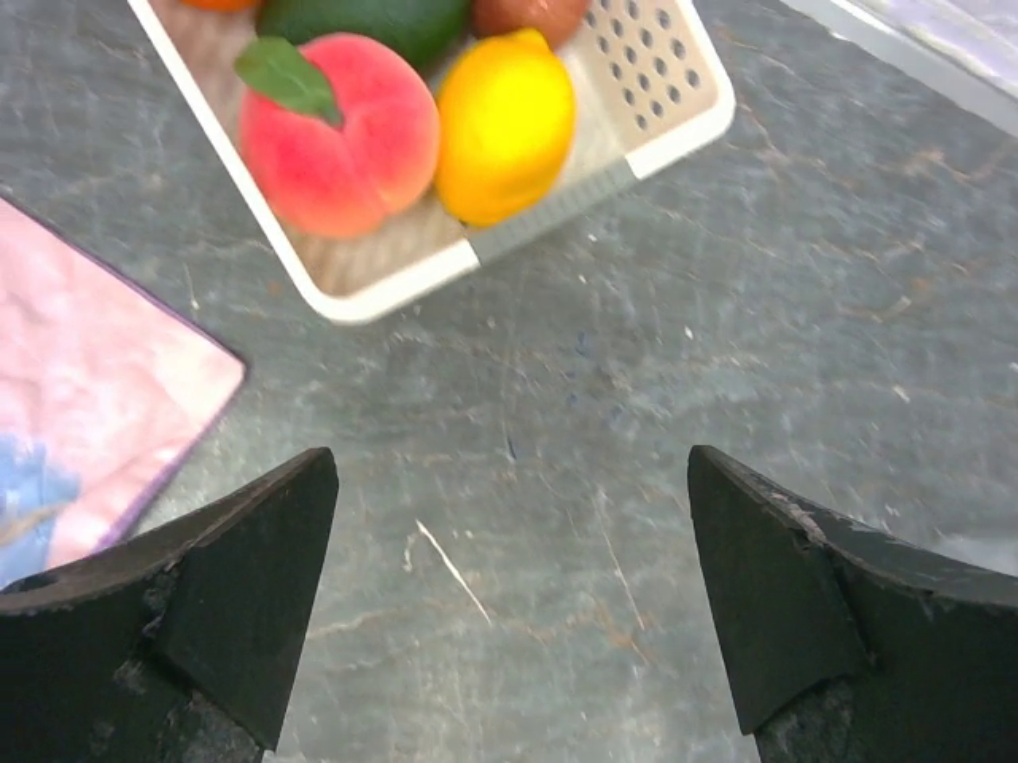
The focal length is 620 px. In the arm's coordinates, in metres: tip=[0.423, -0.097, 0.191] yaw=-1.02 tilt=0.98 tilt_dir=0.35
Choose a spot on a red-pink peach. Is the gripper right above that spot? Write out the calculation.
Red-pink peach: pixel (342, 150)
Where the gripper would land: (414, 441)
Offset right in the picture ~ -0.039 m
Offset up in the picture ~ 0.114 m
Picture right, in the arm's axes = (cos(yaw), sin(yaw)) = (cos(-1.02), sin(-1.02)) = (0.523, -0.852)
Picture up, in the arm's axes = (-sin(yaw), cos(yaw)) = (0.852, 0.523)
Move = offset right * picture right + offset up * picture up = -0.039 * (0.523, -0.852) + 0.114 * (0.852, 0.523) = (0.077, 0.093) m
New position = tip + move = (0.423, -0.097) + (0.077, 0.093) = (0.500, -0.004) m
Distance to move = sqrt(0.077**2 + 0.093**2) = 0.121 m
Lined up (within 0.02 m)? 0.121 >= 0.02, so no
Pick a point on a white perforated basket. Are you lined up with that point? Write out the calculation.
White perforated basket: pixel (396, 282)
Where the gripper would land: (414, 441)
Offset right in the picture ~ -0.018 m
Offset up in the picture ~ 0.062 m
Picture right, in the arm's axes = (cos(yaw), sin(yaw)) = (cos(-1.02), sin(-1.02)) = (0.523, -0.852)
Picture up, in the arm's axes = (-sin(yaw), cos(yaw)) = (0.852, 0.523)
Move = offset right * picture right + offset up * picture up = -0.018 * (0.523, -0.852) + 0.062 * (0.852, 0.523) = (0.043, 0.048) m
New position = tip + move = (0.423, -0.097) + (0.043, 0.048) = (0.466, -0.049) m
Distance to move = sqrt(0.043**2 + 0.048**2) = 0.064 m
Lined up (within 0.02 m)? 0.064 >= 0.02, so no
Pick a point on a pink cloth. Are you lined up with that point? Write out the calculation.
Pink cloth: pixel (88, 382)
Where the gripper would land: (414, 441)
Offset right in the picture ~ -0.143 m
Offset up in the picture ~ 0.027 m
Picture right, in the arm's axes = (cos(yaw), sin(yaw)) = (cos(-1.02), sin(-1.02)) = (0.523, -0.852)
Picture up, in the arm's axes = (-sin(yaw), cos(yaw)) = (0.852, 0.523)
Move = offset right * picture right + offset up * picture up = -0.143 * (0.523, -0.852) + 0.027 * (0.852, 0.523) = (-0.052, 0.136) m
New position = tip + move = (0.423, -0.097) + (-0.052, 0.136) = (0.371, 0.039) m
Distance to move = sqrt((-0.052)**2 + 0.136**2) = 0.146 m
Lined up (within 0.02 m)? 0.146 >= 0.02, so no
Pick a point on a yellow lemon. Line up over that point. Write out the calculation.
Yellow lemon: pixel (503, 124)
Where the gripper would land: (414, 441)
Offset right in the picture ~ 0.029 m
Offset up in the picture ~ 0.138 m
Picture right, in the arm's axes = (cos(yaw), sin(yaw)) = (cos(-1.02), sin(-1.02)) = (0.523, -0.852)
Picture up, in the arm's axes = (-sin(yaw), cos(yaw)) = (0.852, 0.523)
Move = offset right * picture right + offset up * picture up = 0.029 * (0.523, -0.852) + 0.138 * (0.852, 0.523) = (0.133, 0.047) m
New position = tip + move = (0.423, -0.097) + (0.133, 0.047) = (0.556, -0.050) m
Distance to move = sqrt(0.133**2 + 0.047**2) = 0.141 m
Lined up before the move (within 0.02 m)? 0.141 >= 0.02, so no
